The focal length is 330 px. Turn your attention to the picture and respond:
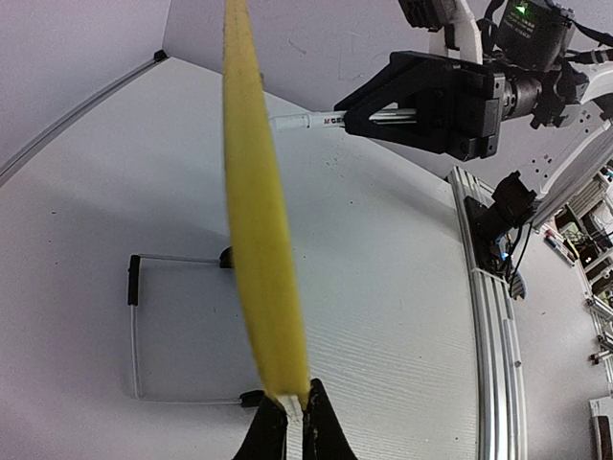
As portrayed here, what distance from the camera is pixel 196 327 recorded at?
30.7 cm

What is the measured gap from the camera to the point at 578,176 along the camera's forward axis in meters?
0.555

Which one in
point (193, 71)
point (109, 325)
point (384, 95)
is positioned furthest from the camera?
point (193, 71)

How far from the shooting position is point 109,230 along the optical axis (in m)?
0.333

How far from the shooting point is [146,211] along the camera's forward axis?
1.205 ft

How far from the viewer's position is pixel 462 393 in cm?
35.9

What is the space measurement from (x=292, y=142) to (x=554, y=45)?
0.441 m

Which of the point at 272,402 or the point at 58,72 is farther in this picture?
the point at 58,72

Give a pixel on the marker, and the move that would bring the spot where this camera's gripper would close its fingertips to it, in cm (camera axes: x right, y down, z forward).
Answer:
(303, 121), offset (0.2, -11.3, 9.3)

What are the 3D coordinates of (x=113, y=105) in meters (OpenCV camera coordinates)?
(-0.310, -0.198, 0.463)

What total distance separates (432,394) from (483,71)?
0.359 metres

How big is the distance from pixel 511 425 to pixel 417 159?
559mm

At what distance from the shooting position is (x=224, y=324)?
0.321 meters

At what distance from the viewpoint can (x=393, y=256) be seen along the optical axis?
47.2 cm

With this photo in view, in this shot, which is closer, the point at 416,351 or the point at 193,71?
the point at 416,351

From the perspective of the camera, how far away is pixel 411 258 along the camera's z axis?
19.14 inches

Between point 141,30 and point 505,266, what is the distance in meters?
0.865

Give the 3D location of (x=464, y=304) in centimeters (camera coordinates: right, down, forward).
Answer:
(26.5, 12.8, 46.6)
